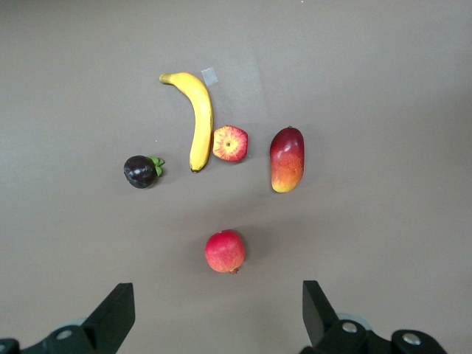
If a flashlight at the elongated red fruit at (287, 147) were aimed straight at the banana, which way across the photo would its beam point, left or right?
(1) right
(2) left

(2) left

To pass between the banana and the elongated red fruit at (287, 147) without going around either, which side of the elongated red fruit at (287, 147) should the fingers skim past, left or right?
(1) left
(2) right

(1) left

